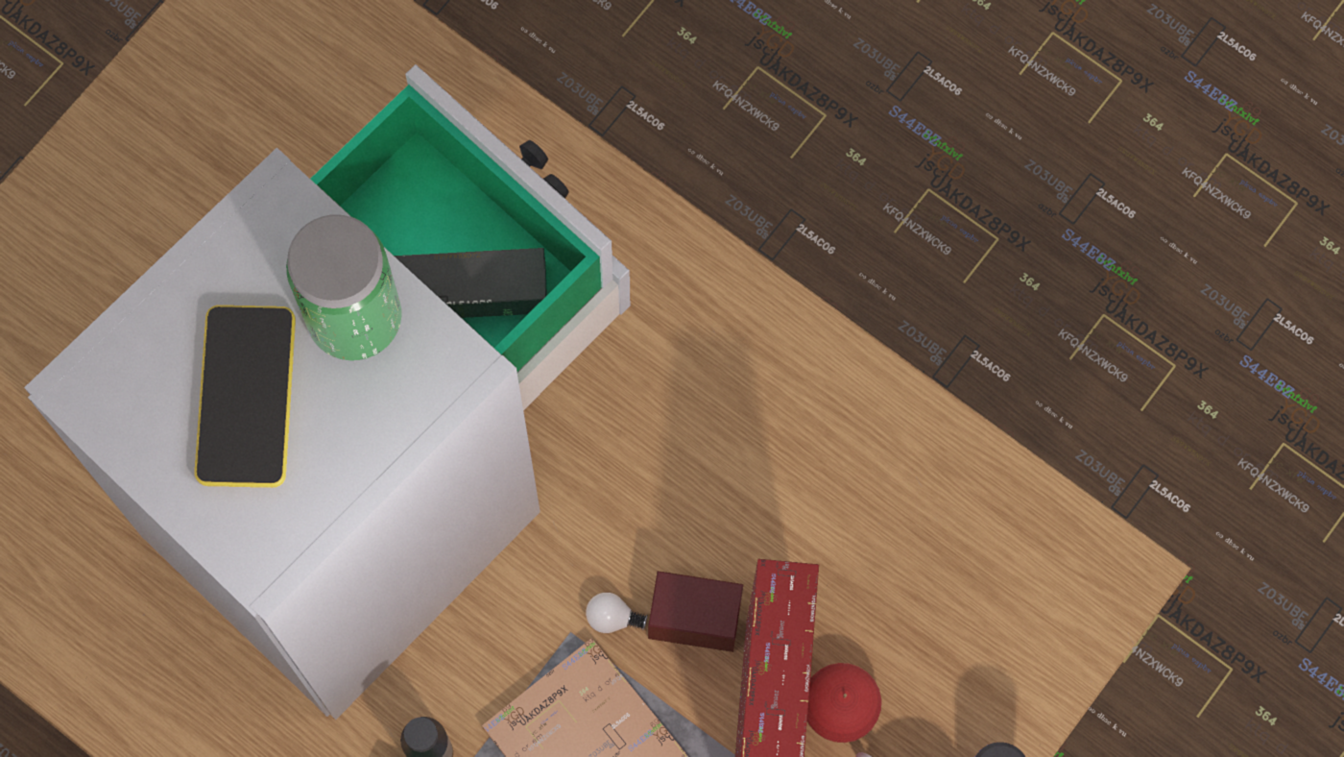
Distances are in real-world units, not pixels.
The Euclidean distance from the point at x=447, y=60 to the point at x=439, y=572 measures 0.6 m.
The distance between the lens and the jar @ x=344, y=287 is 2.0 m.
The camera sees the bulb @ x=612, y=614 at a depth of 2.6 m.
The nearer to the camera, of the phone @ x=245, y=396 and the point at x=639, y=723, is the phone @ x=245, y=396.
